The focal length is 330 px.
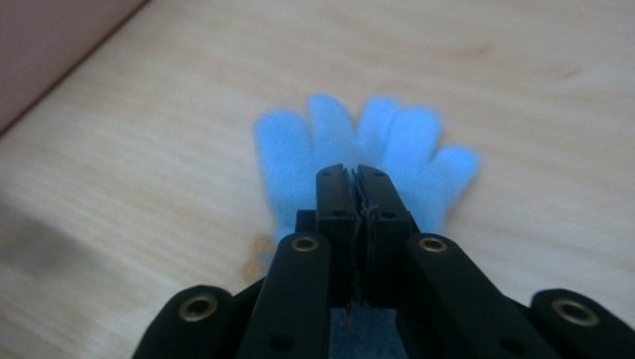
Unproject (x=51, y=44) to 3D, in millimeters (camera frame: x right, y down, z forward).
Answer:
(-141, -72, 172)

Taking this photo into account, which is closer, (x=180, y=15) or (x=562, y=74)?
(x=562, y=74)

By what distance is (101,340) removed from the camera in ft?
0.39

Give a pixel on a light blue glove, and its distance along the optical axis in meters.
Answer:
(375, 141), 0.123 meters

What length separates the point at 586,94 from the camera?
155mm

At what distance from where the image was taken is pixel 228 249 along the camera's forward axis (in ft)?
0.43

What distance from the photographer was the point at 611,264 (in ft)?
0.39

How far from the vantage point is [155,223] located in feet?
0.46

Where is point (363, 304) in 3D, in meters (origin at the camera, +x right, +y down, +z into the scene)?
(0.011, 0.030, 0.079)

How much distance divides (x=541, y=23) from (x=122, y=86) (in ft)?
0.78

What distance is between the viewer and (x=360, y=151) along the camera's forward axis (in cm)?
11.7

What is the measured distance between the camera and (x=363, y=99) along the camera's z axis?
6.44 inches

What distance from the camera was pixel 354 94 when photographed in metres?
0.17

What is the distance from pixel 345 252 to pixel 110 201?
122mm

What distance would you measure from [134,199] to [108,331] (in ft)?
0.18

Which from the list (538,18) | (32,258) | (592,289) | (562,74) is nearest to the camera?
(592,289)

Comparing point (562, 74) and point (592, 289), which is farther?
point (562, 74)

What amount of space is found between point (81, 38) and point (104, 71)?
0.071ft
